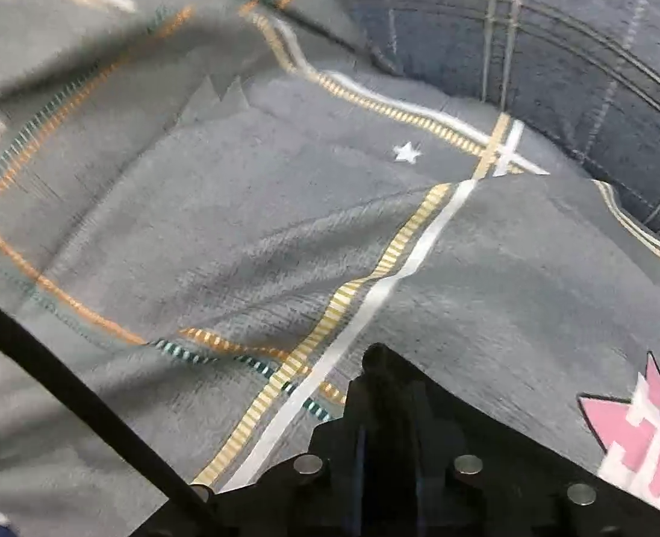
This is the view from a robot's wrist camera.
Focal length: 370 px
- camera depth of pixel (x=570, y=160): 19.8 centimeters.
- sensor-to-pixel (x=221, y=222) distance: 16.1 centimeters.
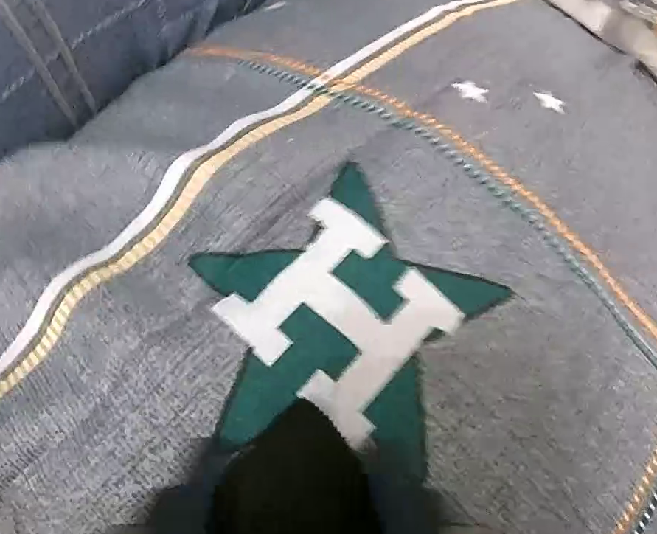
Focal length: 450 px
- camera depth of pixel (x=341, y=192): 16.0 centimeters.
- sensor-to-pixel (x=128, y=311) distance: 13.5 centimeters.
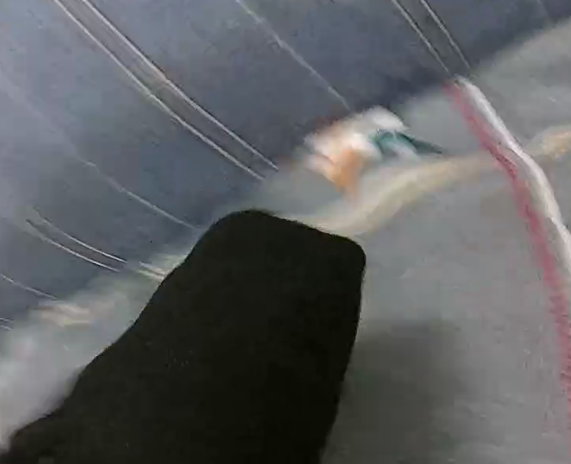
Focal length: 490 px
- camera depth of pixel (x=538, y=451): 12.5 centimeters.
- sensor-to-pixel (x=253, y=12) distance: 26.8 centimeters.
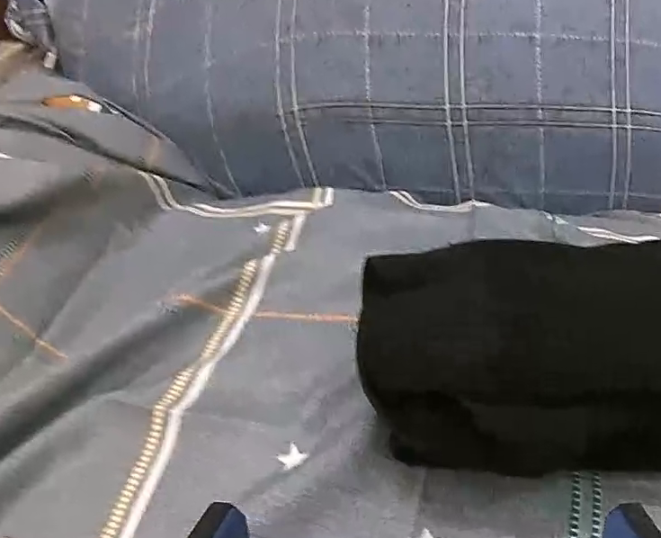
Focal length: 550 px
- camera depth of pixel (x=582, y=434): 19.8 centimeters.
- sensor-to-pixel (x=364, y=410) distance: 28.1 centimeters.
